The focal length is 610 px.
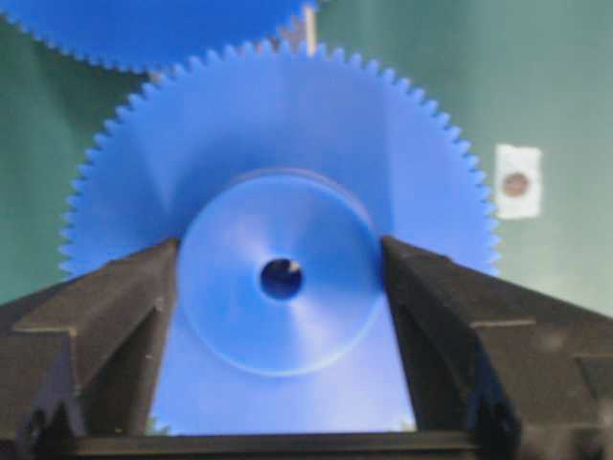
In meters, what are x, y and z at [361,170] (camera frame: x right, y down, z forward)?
(0.018, -0.015, 0.167)

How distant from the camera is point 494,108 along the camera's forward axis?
0.836 ft

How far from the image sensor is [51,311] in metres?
0.108

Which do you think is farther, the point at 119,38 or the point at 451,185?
the point at 119,38

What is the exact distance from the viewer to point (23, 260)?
28.6cm

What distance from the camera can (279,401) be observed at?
0.587 feet

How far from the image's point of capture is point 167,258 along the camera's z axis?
0.508ft

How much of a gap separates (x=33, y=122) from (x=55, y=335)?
0.627ft

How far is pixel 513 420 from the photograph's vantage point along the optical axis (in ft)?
0.251

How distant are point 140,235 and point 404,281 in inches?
3.01

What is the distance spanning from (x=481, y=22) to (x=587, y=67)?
48 millimetres

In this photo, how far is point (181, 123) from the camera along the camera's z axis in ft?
0.537

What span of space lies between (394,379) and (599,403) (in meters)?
0.103

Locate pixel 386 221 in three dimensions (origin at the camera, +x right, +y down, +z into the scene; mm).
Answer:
(26, -1, 171)

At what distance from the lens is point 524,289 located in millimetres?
115

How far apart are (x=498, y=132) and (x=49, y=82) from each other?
0.191 meters

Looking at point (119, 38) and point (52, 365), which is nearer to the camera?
point (52, 365)

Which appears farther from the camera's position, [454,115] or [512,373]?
[454,115]

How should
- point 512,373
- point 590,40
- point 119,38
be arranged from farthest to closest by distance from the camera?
point 590,40, point 119,38, point 512,373

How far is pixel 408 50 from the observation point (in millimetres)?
247

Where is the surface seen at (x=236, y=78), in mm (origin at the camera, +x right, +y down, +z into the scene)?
(-16, -39, 161)

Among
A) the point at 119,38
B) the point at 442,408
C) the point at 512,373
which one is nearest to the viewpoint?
the point at 512,373

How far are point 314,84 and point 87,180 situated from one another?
0.221ft
